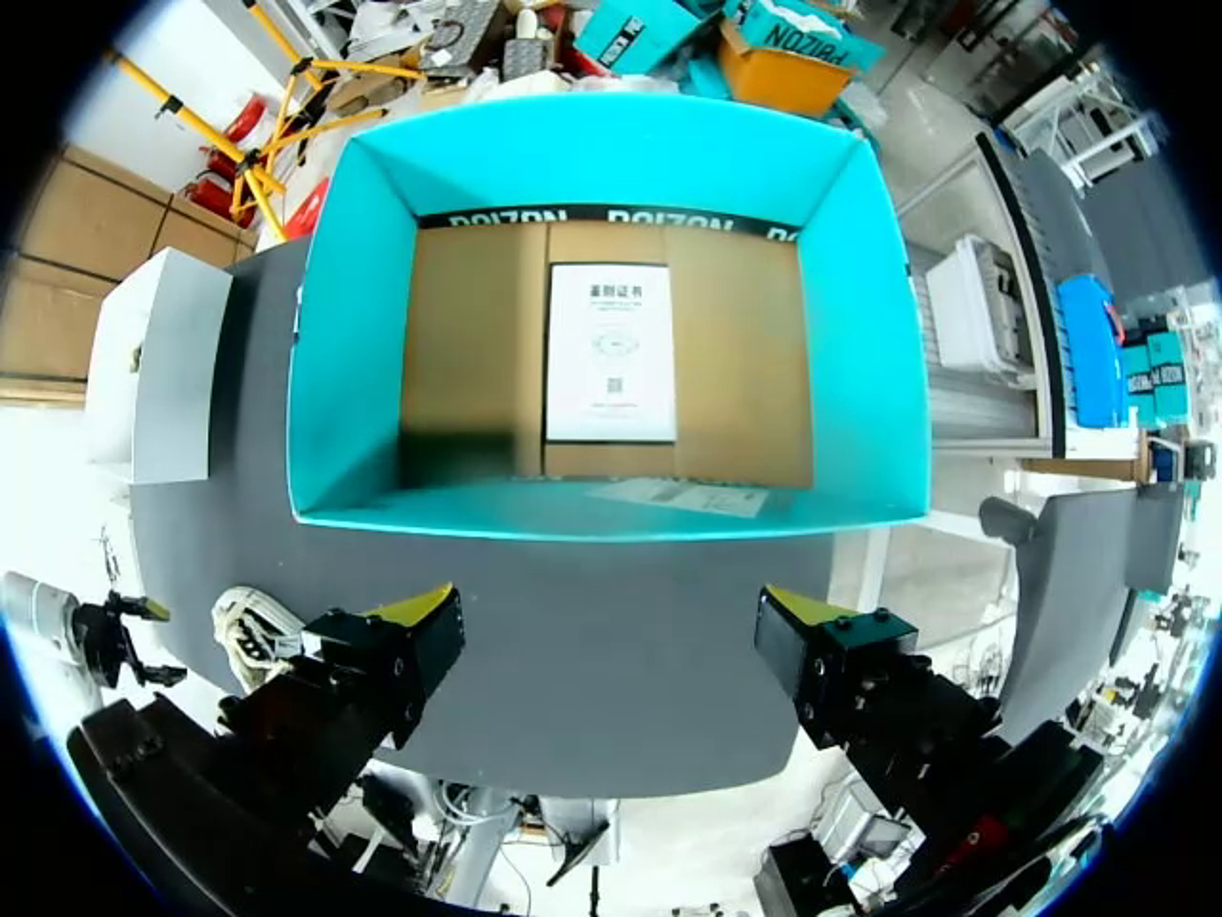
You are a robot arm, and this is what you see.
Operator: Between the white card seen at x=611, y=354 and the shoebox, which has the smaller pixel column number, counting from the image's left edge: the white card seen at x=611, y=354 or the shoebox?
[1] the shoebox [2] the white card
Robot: [1]
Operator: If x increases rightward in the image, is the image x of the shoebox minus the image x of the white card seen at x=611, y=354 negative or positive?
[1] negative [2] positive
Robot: [1]
